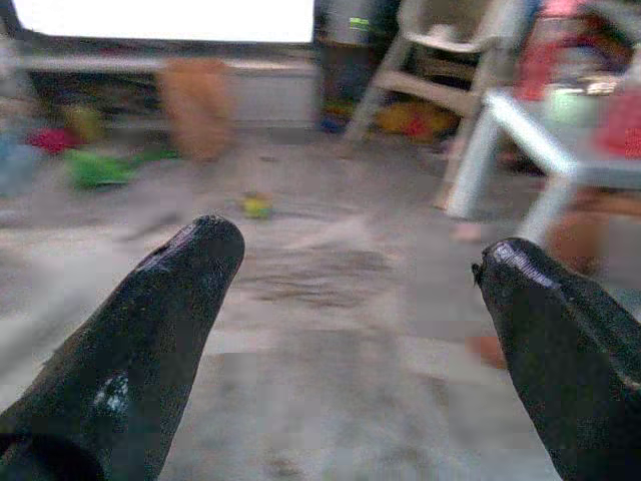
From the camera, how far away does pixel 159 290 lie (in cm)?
7.0

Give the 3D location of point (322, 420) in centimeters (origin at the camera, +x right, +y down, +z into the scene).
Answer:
(0.6, 39.0, 86.2)

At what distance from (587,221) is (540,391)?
91.1 centimetres

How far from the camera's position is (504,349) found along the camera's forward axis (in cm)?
9.4

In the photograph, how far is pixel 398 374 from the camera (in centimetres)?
94.2

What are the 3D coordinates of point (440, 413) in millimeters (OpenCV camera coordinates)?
(261, 383, 879)

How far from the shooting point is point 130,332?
6.1 centimetres

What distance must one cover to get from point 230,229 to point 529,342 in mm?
73

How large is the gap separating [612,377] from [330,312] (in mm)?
1033

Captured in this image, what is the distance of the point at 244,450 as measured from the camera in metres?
0.820

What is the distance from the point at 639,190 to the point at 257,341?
0.939 meters

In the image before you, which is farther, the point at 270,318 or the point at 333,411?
the point at 270,318

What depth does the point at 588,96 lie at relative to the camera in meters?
1.015

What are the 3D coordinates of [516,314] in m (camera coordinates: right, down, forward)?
(0.042, 0.017, 0.086)

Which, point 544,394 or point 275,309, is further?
point 275,309

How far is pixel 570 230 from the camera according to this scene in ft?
2.734

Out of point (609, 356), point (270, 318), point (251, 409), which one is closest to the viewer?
point (609, 356)

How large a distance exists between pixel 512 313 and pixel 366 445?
85.2cm

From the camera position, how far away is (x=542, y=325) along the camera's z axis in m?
0.077

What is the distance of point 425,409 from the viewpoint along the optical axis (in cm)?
88.5

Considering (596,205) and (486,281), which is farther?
(596,205)

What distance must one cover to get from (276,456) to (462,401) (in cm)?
41.7

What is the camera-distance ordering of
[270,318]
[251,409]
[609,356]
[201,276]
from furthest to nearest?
[270,318]
[251,409]
[201,276]
[609,356]
